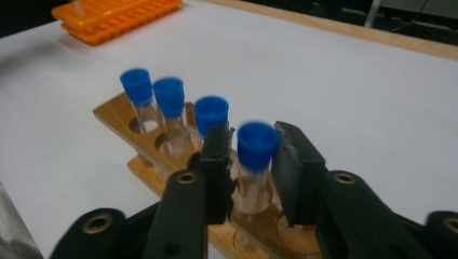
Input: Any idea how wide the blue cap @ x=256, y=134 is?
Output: 14 mm
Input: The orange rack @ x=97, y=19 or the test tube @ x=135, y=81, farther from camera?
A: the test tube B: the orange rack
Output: B
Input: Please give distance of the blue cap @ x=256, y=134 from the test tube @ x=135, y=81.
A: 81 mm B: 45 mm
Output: A
